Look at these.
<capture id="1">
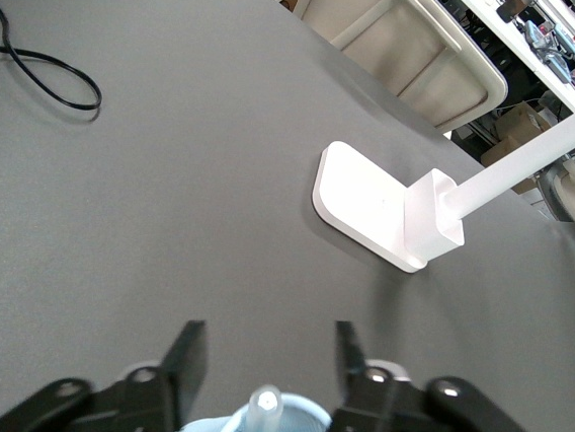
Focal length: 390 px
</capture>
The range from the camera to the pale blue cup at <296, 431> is 0.228 m.
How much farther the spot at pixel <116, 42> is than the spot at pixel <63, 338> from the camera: 0.131 m.
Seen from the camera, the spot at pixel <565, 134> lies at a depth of 0.332 m.
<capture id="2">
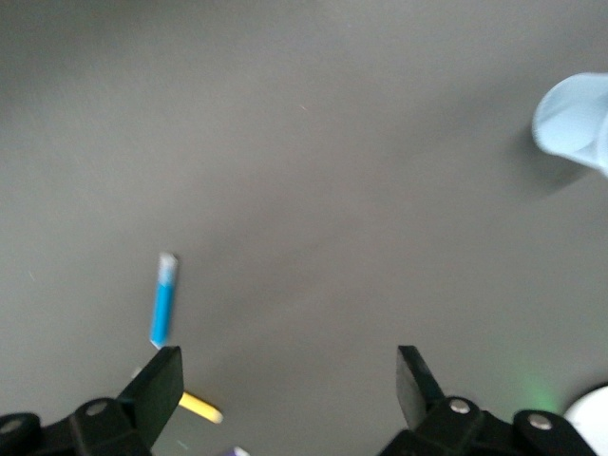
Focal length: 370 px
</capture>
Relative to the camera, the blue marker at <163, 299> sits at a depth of 0.443 m.
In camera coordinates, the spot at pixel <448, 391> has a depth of 0.542 m.
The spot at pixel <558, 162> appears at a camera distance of 0.401 m.
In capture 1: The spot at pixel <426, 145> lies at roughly 0.646 m from the camera.
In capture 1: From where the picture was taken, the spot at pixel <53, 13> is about 0.342 m away.
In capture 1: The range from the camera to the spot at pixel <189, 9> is 0.455 m.
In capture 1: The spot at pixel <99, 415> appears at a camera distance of 0.108 m.
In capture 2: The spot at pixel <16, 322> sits 0.454 m from the camera.
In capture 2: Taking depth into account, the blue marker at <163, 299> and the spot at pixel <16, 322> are 0.192 m apart.
